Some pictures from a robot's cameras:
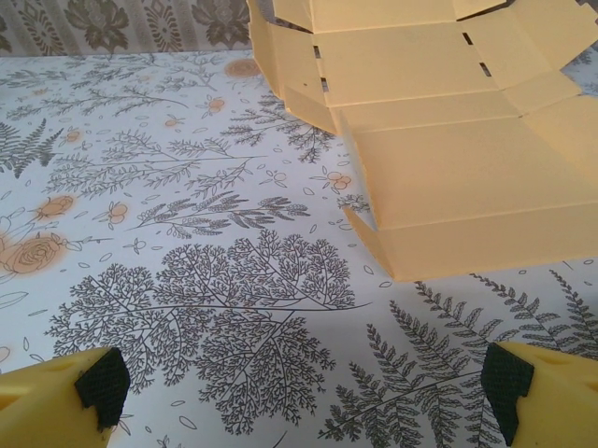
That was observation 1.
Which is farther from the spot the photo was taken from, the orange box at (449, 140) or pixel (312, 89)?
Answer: pixel (312, 89)
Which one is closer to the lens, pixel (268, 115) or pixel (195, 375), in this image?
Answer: pixel (195, 375)
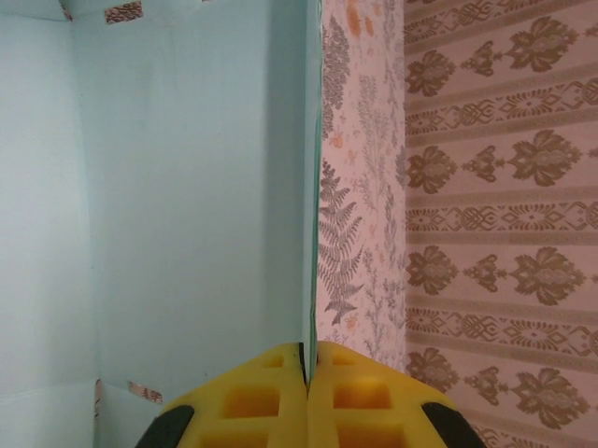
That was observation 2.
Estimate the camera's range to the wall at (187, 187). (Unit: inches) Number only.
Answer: 5.6
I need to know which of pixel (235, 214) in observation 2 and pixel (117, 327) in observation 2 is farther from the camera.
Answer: pixel (117, 327) in observation 2
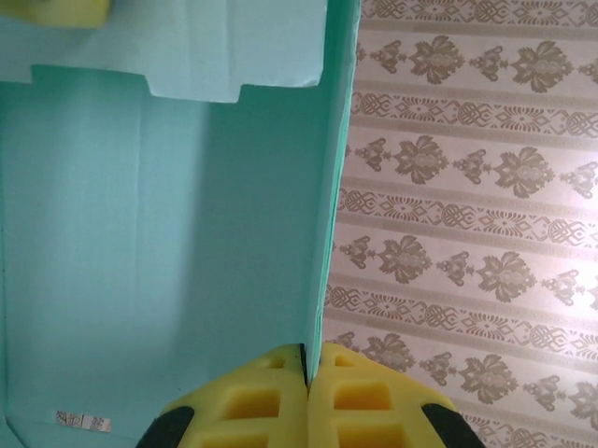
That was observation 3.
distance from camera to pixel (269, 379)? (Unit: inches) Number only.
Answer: 2.8
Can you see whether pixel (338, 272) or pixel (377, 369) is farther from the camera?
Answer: pixel (338, 272)
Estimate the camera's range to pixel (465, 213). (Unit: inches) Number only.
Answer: 19.6
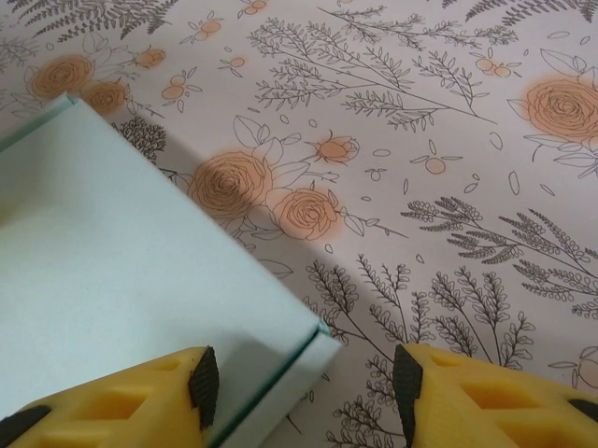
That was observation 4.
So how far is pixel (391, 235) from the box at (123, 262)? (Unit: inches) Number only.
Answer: 4.1
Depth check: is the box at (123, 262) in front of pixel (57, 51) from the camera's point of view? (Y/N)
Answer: Y
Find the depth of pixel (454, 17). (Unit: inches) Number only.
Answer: 8.7
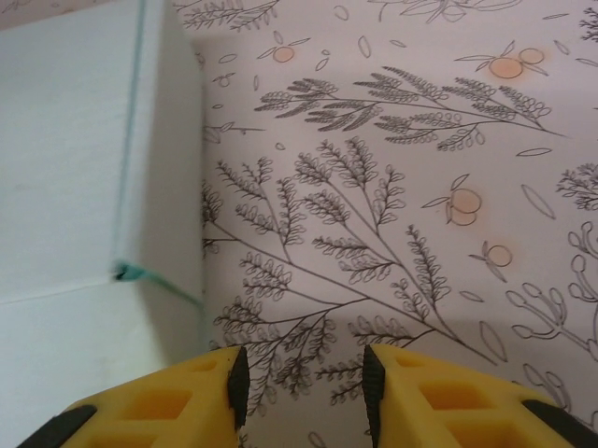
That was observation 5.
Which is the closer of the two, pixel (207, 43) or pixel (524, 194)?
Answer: pixel (524, 194)
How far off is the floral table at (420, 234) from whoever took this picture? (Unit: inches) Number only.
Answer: 4.6
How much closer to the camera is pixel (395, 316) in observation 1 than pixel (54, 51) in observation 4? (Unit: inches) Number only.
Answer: 2.4
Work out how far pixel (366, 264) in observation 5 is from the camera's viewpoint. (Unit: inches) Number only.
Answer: 4.6
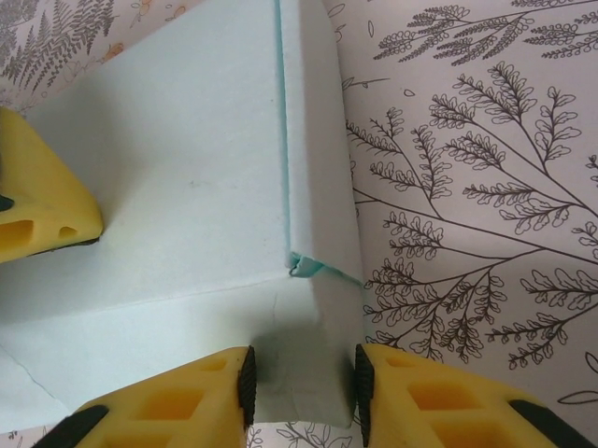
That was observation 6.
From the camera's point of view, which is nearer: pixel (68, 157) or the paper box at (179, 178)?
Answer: paper box at (179, 178)
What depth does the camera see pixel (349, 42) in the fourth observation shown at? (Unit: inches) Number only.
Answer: 8.6
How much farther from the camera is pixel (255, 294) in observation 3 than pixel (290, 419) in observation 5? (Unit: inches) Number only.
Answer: 1.0
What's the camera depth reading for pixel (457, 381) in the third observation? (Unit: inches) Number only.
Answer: 19.6
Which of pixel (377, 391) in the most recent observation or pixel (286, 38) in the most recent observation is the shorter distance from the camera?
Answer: pixel (377, 391) in the most recent observation
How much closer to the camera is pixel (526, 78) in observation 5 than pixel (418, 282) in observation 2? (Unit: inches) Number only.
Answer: 15.2
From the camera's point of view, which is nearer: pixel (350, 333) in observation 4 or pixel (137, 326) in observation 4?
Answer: pixel (137, 326) in observation 4
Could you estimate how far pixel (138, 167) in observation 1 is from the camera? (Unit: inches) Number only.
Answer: 10.4
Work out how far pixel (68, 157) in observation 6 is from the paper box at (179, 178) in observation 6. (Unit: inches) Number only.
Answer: 2.7
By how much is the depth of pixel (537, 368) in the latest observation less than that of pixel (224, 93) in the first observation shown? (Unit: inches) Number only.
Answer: 9.3
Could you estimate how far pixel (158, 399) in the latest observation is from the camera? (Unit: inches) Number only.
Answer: 2.7
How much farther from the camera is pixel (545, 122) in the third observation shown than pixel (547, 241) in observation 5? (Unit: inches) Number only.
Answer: 14.5
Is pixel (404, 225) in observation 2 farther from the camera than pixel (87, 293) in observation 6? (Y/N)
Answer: Y
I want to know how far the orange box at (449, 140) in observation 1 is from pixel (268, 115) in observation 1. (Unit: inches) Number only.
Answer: 5.6
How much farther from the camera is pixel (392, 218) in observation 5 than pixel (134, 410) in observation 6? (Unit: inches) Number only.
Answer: 2.4
